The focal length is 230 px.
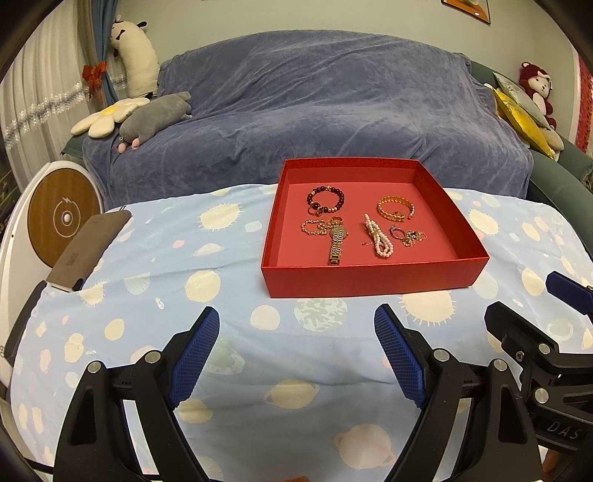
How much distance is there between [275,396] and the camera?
16.0 centimetres

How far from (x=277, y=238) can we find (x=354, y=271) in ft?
0.38

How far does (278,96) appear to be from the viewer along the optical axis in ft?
3.04

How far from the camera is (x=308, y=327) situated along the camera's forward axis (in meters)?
0.21

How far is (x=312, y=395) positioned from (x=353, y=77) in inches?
48.59

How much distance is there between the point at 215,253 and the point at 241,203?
111mm

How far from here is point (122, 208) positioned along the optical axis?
41.0 centimetres

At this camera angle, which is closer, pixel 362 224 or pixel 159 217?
pixel 362 224

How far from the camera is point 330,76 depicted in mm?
887

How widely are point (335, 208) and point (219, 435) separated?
12.29 inches

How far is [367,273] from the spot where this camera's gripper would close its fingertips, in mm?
94

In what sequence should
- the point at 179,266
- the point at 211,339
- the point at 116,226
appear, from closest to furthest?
the point at 211,339 < the point at 179,266 < the point at 116,226

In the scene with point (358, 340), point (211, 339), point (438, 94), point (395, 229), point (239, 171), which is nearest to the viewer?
point (211, 339)

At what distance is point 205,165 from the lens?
77.3cm

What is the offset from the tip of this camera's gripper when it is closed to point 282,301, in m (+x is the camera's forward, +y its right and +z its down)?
(0.099, -0.015, 0.018)

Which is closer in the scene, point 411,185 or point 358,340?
point 358,340

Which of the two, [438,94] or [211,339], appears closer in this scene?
[211,339]

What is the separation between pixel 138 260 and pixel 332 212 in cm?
30.1

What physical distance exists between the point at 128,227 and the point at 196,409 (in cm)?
35.9

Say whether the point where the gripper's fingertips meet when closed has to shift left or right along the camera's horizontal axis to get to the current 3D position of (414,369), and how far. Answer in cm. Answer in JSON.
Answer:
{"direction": "right", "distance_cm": 4.0}

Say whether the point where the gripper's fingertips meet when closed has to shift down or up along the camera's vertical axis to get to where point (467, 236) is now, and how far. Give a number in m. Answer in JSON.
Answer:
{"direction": "up", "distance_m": 0.050}

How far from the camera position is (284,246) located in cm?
28.9

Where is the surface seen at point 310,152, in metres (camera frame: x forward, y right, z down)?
(0.741, 0.042, -0.331)

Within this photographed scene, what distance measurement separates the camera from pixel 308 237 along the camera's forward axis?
0.978 ft

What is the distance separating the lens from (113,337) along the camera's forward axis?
0.640 feet

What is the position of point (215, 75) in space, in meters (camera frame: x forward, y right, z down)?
(1.001, -0.484, -1.019)

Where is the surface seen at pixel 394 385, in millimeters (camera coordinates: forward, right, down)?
(158, 82, 115)
